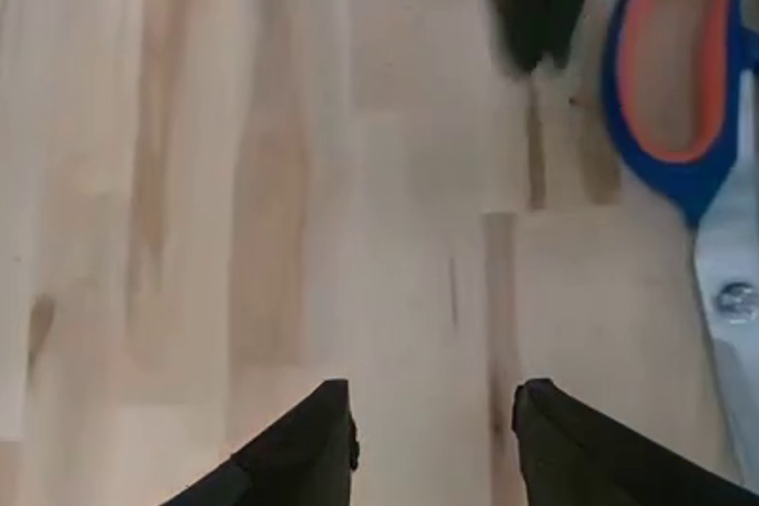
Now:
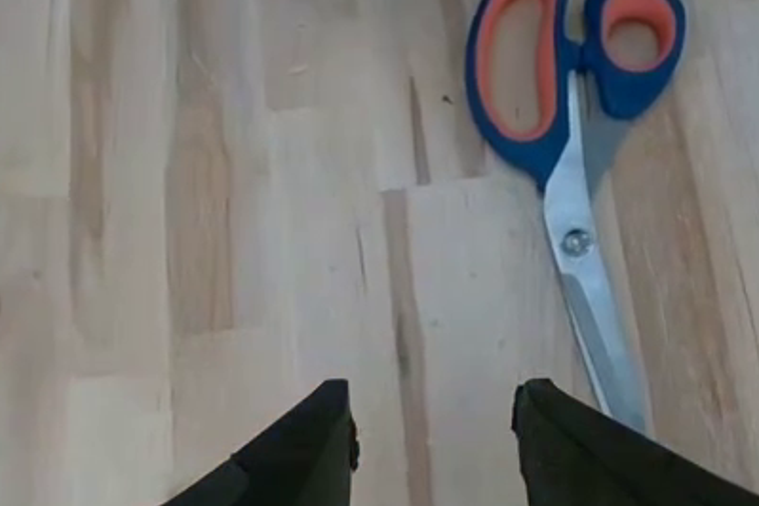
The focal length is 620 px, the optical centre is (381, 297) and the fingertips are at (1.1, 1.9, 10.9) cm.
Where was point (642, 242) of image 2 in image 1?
out of view
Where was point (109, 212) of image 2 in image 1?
[170, 219]
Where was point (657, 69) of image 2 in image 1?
out of view
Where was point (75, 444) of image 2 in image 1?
[121, 470]
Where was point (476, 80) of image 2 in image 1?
[615, 82]
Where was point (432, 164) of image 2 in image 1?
[551, 185]
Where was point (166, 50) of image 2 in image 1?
[245, 39]
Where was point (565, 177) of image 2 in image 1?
[727, 213]
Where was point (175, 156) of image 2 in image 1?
[245, 161]
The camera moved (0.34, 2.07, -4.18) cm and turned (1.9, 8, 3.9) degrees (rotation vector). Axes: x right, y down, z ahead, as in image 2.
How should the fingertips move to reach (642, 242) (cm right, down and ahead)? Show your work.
Match in image 1: out of view, so can't triangulate
Depth by eye ≈ 22.8 cm
Right of the camera = (x - centre x) · depth / focal length = (642 - 381) · 22.8 / 620 = 9.6 cm
Down from the camera = (y - centre y) · depth / focal length = (242 - 297) · 22.8 / 620 = -2.0 cm
From the fingertips = (right, down, depth) - fingertips = (9.6, -2.0, 22.8) - (1.1, 1.9, 10.9) = (8.5, -3.9, 11.9) cm
Between the fingers? no
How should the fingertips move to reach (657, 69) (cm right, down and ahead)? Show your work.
Match in image 1: out of view, so can't triangulate
Depth by eye ≈ 23.2 cm
Right of the camera = (x - centre x) · depth / focal length = (657 - 381) · 23.2 / 620 = 10.3 cm
Down from the camera = (y - centre y) · depth / focal length = (69 - 297) · 23.2 / 620 = -8.5 cm
From the fingertips = (right, down, depth) - fingertips = (10.3, -8.5, 23.2) - (1.1, 1.9, 10.9) = (9.2, -10.4, 12.3) cm
Between the fingers? no
